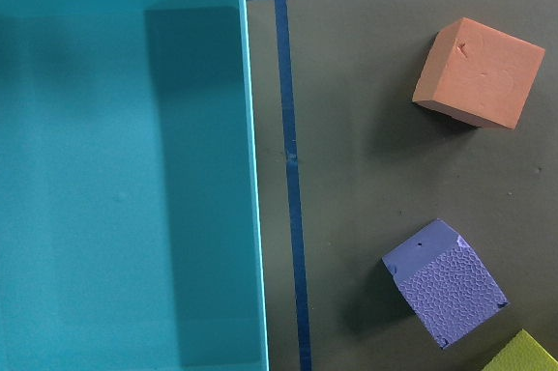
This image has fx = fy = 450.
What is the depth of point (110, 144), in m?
0.371
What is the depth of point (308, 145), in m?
0.376
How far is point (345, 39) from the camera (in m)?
0.368
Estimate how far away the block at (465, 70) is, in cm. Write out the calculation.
True size ≈ 7.7 cm
Edges: (429, 56), (527, 94)
Size in the image = sqrt((527 - 429)^2 + (94 - 56)^2) = 105 px
Depth = focal length * true size / size in the image = 450 * 7.7 / 105 = 33.0 cm
